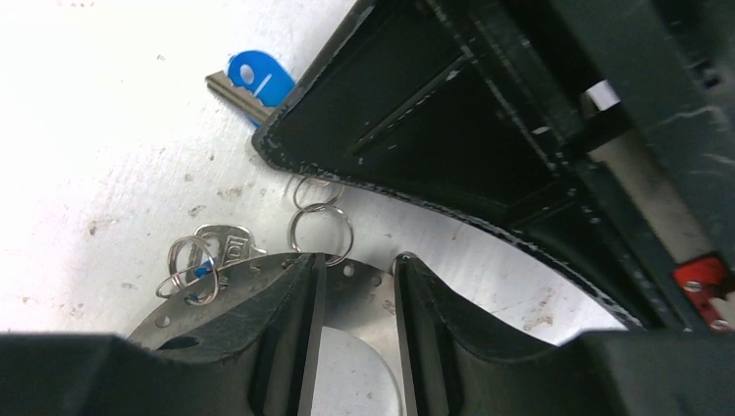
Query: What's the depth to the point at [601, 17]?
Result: About 0.064 meters from the camera.
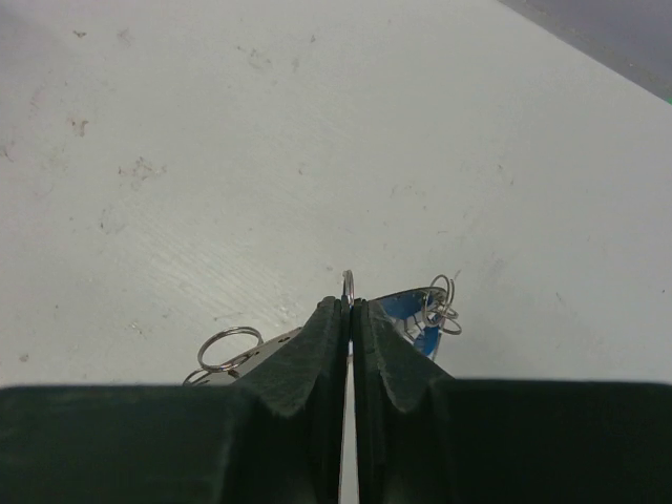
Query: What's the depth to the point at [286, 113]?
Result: About 0.398 meters from the camera.
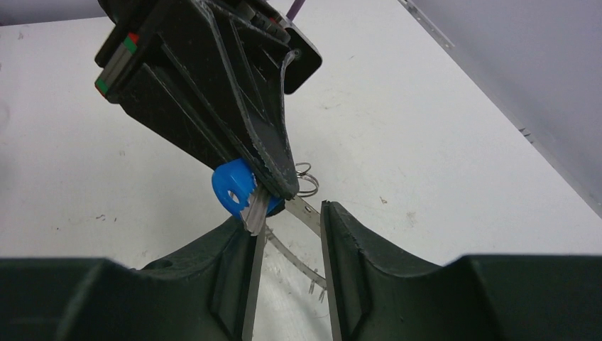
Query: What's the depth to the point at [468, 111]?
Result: About 0.495 meters from the camera.
